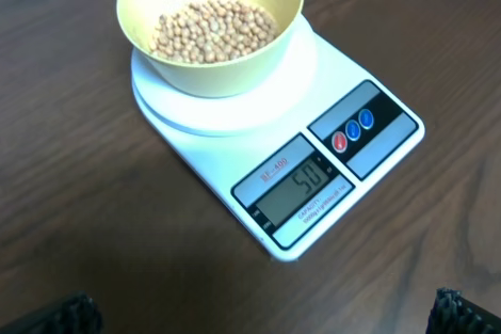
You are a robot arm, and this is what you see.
**Looking at this frame, how far are the fingertips from the display? Use cm. Roughly is fine. Just the number.**
15

**For a straight-on approach to the pale yellow-green round bowl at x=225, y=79, what lateral and vertical repositioning does the gripper need first? Use cm. Roughly is fine. Just the number. Count right and up as positive.**
[-2, 4]

**What's the along-axis gap between the gripper tips and the scale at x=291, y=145? Use cm. Roughly is fine. Just the number.**
16

**distance left right from fingers to the scale? Use cm. Roughly is fine. Just the number. Positive means right.**
2

**How far does the TCP still need to travel forward to reach the level of the pale yellow-green round bowl? Use cm. Roughly is fine. Just the number.**
15

